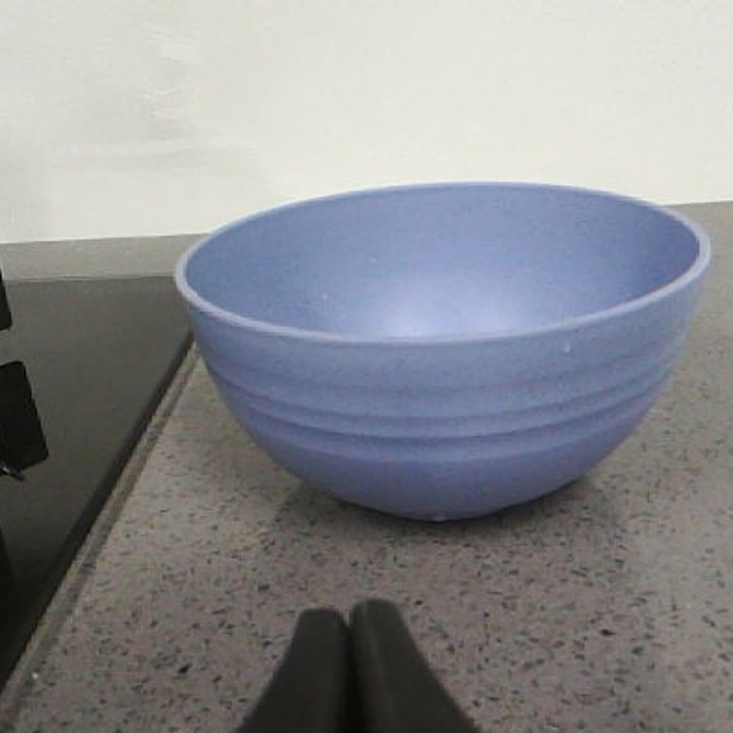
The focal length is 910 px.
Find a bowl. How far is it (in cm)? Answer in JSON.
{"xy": [437, 351], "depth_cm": 19.8}
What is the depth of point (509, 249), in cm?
32.7
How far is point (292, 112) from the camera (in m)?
0.554
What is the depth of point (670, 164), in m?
0.581
